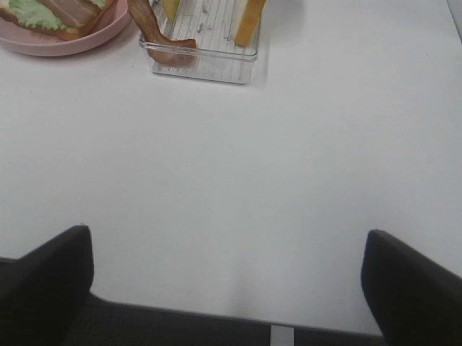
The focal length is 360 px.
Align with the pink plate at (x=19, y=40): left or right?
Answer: Left
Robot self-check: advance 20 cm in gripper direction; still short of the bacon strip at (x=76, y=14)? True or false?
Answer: True
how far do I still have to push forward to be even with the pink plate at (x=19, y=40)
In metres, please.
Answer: 0.365 m
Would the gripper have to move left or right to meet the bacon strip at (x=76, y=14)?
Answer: Left
